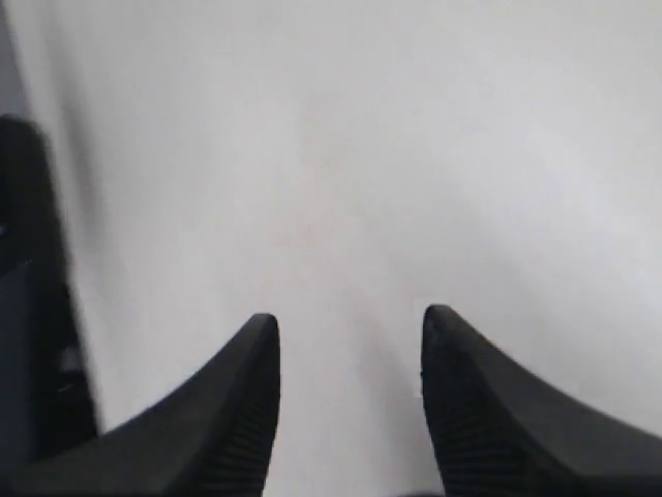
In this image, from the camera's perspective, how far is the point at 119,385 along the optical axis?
0.915ft

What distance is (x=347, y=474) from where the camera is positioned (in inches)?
8.24

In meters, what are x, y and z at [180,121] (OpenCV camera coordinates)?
(-0.087, -0.062, 0.299)

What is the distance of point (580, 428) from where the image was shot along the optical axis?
0.066 meters

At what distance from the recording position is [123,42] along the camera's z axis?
338mm

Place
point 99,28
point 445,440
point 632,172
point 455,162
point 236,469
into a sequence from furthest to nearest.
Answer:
1. point 99,28
2. point 455,162
3. point 632,172
4. point 445,440
5. point 236,469

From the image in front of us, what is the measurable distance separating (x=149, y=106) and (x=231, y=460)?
0.279 metres

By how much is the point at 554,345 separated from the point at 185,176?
0.205 meters

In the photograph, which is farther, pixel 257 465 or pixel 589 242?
pixel 589 242

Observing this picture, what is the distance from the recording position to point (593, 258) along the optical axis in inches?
7.18

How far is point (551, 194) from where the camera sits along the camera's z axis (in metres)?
0.192

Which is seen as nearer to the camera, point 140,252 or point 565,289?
point 565,289

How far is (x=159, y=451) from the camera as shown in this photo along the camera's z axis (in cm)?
6.2

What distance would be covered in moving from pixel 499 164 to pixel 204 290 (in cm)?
15.6

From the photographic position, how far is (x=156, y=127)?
0.307 meters

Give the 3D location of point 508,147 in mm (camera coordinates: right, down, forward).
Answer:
(71, -32, 203)

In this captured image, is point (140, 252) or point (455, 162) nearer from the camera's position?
point (455, 162)

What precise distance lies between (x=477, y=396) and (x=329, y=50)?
0.692ft

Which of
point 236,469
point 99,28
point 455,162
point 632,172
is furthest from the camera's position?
point 99,28

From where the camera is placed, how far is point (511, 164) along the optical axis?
201 mm

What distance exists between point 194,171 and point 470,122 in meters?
0.152

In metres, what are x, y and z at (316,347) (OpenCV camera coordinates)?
(-0.006, 0.053, 0.227)

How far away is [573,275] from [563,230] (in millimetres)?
17
